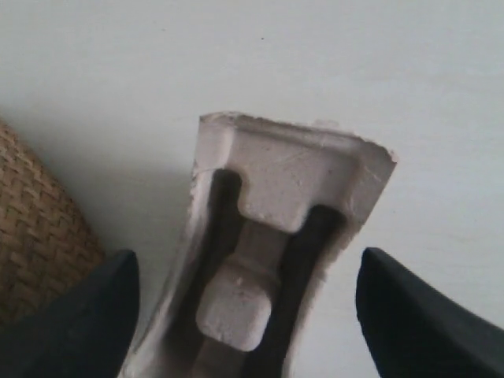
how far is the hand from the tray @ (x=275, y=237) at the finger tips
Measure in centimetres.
Approximately 2.7 cm.
